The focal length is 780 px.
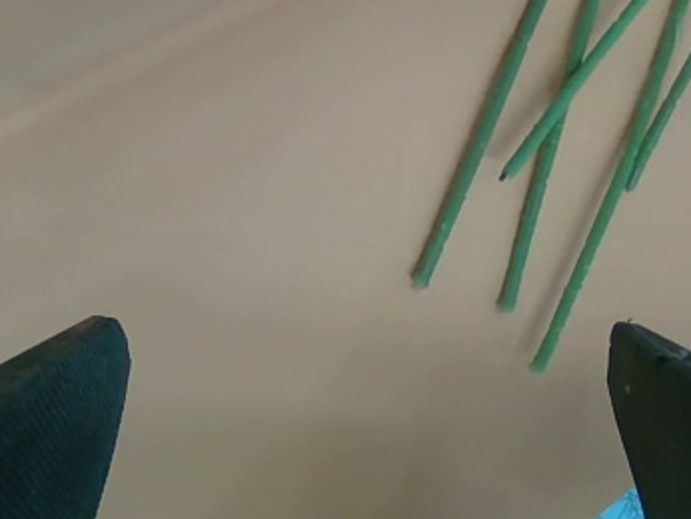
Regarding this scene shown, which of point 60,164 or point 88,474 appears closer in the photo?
point 88,474

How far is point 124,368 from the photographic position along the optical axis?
153 millimetres

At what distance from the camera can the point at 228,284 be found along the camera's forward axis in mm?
249

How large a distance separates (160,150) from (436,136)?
9.3cm

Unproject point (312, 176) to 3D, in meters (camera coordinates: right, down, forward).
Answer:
(-0.010, -0.026, 0.249)

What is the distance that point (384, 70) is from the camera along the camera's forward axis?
0.247 metres

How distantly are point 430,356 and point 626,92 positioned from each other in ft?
0.408

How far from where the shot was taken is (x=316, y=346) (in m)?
0.271

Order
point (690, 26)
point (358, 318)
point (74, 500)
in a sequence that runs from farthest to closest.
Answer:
point (690, 26), point (358, 318), point (74, 500)

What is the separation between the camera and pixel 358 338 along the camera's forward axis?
0.277 meters

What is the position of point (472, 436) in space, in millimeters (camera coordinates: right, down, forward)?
(51, 71, 318)

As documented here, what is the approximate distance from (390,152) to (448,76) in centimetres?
3.2

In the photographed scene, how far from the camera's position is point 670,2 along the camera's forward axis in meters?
0.288

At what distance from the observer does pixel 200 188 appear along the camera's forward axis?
234mm

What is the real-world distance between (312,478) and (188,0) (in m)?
0.172

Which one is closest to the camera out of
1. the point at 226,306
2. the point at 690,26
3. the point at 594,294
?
the point at 226,306

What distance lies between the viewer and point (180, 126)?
0.226m

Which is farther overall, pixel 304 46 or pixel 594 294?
pixel 594 294

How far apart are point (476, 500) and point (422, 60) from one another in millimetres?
186

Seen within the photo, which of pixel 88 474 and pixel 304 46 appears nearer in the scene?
pixel 88 474

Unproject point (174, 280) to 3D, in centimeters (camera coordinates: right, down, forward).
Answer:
(-5.2, 0.6, 24.0)

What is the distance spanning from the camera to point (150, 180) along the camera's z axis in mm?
227

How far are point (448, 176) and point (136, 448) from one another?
137 mm
